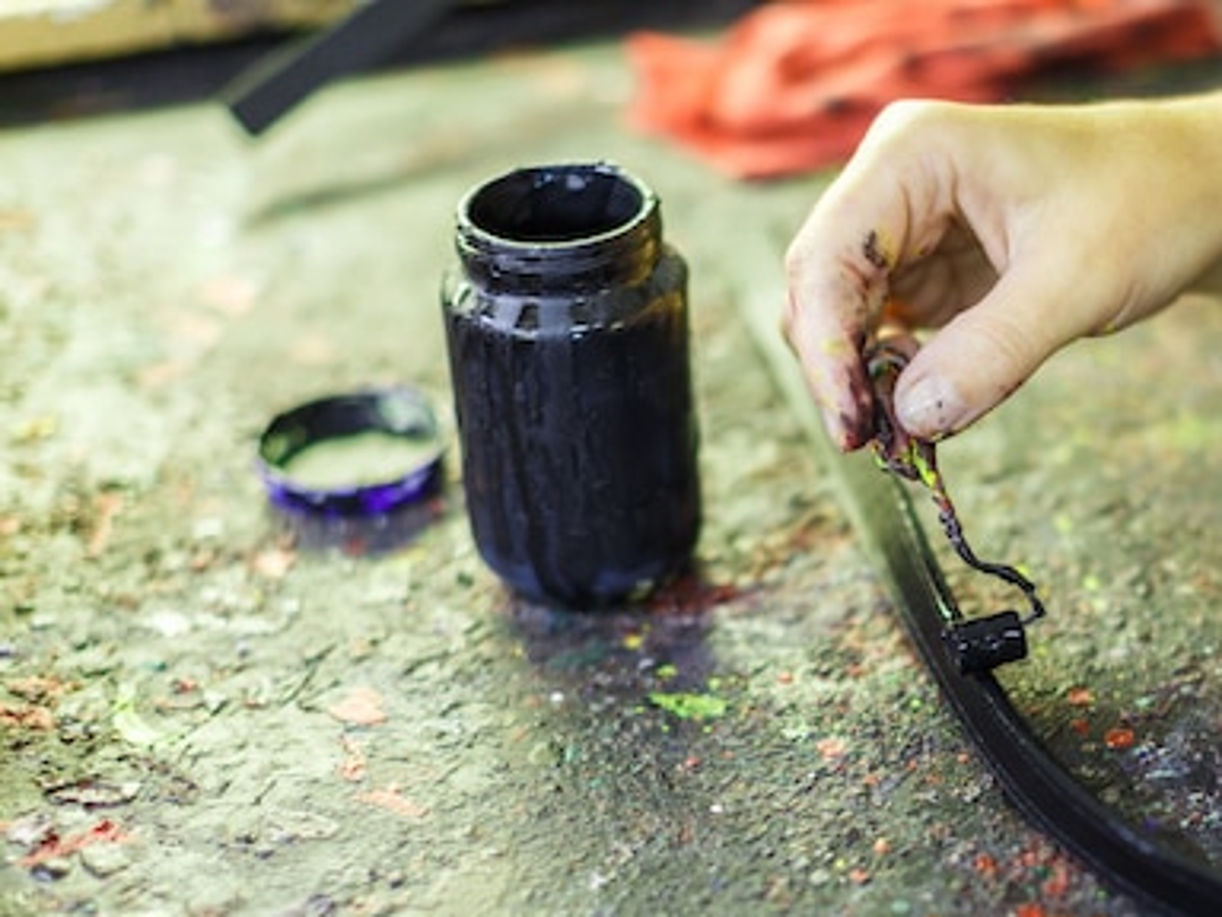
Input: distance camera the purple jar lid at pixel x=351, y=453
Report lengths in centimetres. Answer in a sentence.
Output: From the lens, the purple jar lid at pixel x=351, y=453 is about 81.5 cm away.
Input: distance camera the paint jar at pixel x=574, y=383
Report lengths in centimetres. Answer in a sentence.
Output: From the lens, the paint jar at pixel x=574, y=383 is about 72.2 cm away.
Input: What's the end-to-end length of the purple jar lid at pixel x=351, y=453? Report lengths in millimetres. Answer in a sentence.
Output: Along its longest axis, the purple jar lid at pixel x=351, y=453 measures 49 mm.
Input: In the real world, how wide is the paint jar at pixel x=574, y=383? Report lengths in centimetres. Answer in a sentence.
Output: For the paint jar at pixel x=574, y=383, the width is 5.5 cm.
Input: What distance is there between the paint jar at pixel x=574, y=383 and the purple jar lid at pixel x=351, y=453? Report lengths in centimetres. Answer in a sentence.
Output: The segment joining the paint jar at pixel x=574, y=383 and the purple jar lid at pixel x=351, y=453 has a length of 11.8 cm.
